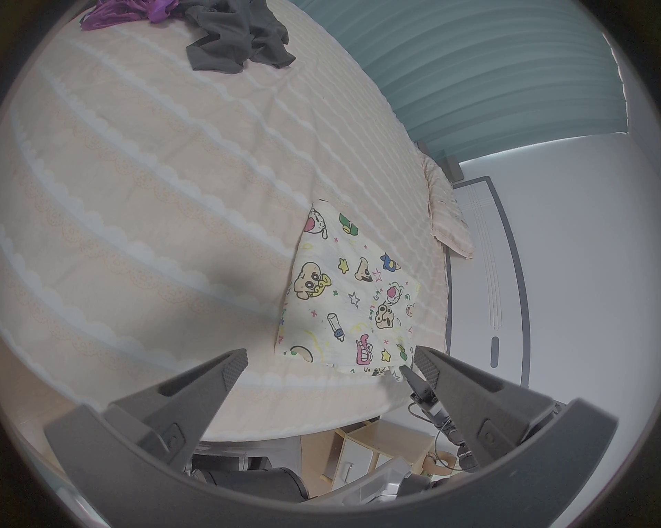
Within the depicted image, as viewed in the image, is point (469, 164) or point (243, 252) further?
point (469, 164)

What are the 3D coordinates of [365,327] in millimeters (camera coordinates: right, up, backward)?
(50, -91, -246)

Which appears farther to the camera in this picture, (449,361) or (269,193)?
(269,193)

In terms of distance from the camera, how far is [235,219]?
0.573 ft

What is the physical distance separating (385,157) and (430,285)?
1.685ft

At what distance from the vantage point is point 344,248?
0.26m

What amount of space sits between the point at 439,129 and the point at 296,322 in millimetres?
1770

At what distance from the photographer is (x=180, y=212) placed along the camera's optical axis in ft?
0.44

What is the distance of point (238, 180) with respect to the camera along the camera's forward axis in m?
0.18

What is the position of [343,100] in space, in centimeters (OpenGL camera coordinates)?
(3.9, 47.5, -40.1)

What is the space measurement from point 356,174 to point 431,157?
1.60m

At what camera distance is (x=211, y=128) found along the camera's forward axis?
155 millimetres

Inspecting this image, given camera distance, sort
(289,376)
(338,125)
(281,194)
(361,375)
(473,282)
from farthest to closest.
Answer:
(473,282), (338,125), (361,375), (281,194), (289,376)

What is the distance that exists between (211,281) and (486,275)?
1210 millimetres

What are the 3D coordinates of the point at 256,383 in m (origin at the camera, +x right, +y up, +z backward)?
(-0.079, -0.129, -0.163)

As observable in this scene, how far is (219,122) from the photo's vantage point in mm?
161

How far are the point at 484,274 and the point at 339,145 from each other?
3.438ft

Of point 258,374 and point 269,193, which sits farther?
point 269,193

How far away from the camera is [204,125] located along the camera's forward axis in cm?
14.8

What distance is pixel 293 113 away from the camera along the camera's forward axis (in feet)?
0.83

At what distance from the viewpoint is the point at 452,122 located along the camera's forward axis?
1004 millimetres

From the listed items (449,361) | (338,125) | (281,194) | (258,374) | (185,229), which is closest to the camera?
(449,361)

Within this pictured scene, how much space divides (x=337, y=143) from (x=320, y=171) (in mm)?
114
